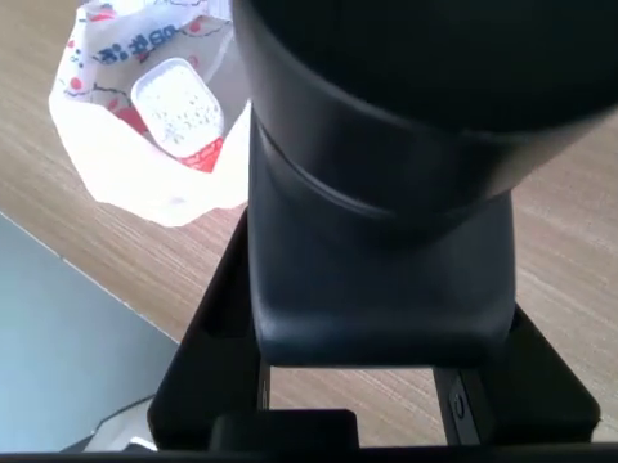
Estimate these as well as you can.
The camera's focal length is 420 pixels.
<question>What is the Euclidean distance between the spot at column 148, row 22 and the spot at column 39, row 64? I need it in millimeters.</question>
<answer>Approx. 188mm</answer>
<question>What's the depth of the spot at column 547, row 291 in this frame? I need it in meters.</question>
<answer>Approx. 0.353m</answer>
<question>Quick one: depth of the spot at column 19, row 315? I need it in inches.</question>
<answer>Approx. 48.8in</answer>
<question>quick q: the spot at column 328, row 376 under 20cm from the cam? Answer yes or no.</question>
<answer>No</answer>
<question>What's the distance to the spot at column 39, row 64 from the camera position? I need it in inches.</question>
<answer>Approx. 20.3in</answer>
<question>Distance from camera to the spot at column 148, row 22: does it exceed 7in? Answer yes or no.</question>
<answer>Yes</answer>
